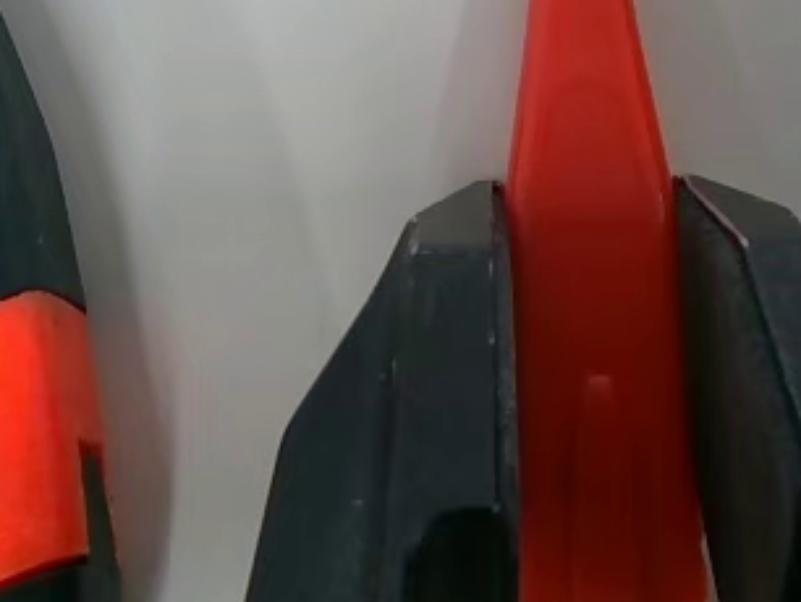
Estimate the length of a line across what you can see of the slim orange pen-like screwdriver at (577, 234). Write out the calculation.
Real span ≈ 1.4 cm
Endpoints: (512, 236), (677, 232)
Apparent span = sqrt((677 - 512)^2 + (236 - 232)^2) = 165 px
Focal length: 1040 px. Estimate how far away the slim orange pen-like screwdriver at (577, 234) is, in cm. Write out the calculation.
Distance from the camera = focal length * real span / apparent span = 1040 * 1.4 / 165 = 8.8 cm
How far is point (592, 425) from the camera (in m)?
0.09
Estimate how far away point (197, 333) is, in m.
0.10
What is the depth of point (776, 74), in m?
0.10
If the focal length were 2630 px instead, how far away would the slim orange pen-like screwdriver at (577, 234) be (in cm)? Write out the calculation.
Distance from the camera = focal length * real span / apparent span = 2630 * 1.4 / 165 = 22.3 cm
